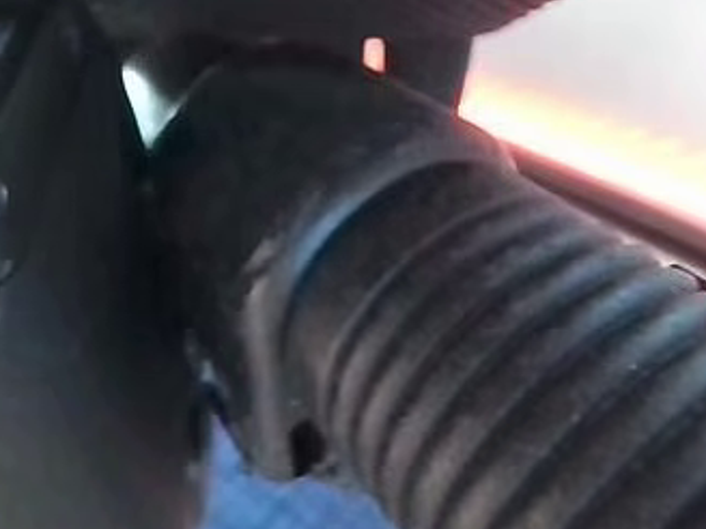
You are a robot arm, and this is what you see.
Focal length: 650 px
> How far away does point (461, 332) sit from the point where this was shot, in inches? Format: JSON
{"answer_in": 2.5}
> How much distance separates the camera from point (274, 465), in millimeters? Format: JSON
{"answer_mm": 80}
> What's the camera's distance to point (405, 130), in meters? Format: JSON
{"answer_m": 0.074}
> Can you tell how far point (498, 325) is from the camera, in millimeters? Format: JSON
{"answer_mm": 63}
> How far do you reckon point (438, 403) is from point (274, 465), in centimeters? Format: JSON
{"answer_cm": 2.6}
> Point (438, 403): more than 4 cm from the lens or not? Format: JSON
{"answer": true}
